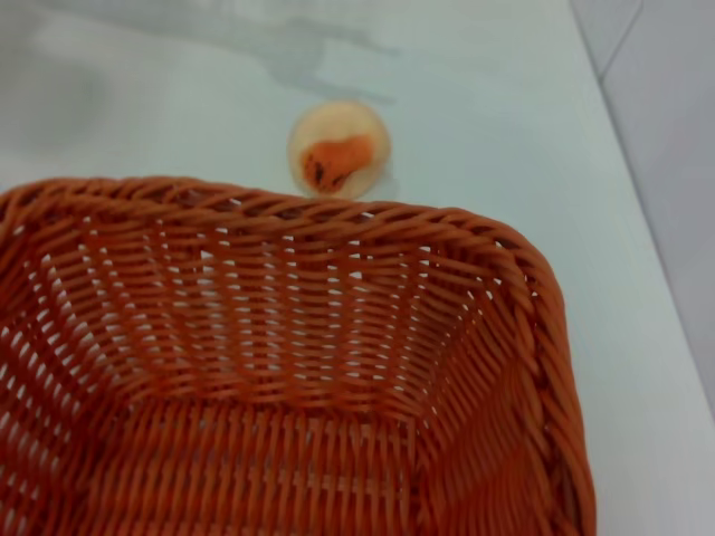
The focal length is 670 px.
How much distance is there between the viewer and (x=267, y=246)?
0.844 ft

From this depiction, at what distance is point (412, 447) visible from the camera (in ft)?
1.038

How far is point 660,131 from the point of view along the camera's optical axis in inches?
18.00

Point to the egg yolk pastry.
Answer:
[339, 151]

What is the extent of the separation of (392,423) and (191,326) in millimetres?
106

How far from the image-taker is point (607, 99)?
0.529 m

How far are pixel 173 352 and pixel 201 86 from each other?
21.3cm

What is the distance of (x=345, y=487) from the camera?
30.4cm

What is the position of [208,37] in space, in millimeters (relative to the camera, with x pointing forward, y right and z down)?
(479, -110, -163)

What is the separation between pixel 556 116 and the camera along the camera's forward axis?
1.636 feet

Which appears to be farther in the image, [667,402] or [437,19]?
[437,19]

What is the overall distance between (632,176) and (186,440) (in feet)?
1.135

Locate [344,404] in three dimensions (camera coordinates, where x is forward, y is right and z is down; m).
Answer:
(0.324, -0.010, 0.065)

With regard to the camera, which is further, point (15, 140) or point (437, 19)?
point (437, 19)

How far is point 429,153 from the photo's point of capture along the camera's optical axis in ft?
1.450

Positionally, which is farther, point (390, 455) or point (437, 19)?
point (437, 19)

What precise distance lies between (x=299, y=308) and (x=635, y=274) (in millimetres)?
233

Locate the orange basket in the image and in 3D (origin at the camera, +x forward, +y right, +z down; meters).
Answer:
[279, 369], at (0.312, -0.039, 0.046)

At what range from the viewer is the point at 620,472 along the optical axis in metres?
0.332
